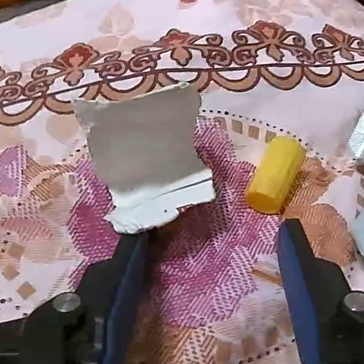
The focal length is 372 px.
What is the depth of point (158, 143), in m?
0.12
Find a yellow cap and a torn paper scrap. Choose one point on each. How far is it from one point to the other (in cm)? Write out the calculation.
Yellow cap: at (274, 171), depth ≈ 13.5 cm
Torn paper scrap: at (144, 165), depth ≈ 12.3 cm
Offset in the image plane ≈ 4.6 cm
Depth offset = 13.5 - 12.3 = 1.2 cm
Total distance = √(offset in the image plane² + depth offset²) = √(4.6² + 1.2²) = 4.8 cm
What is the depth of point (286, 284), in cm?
9.8
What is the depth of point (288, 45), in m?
0.19
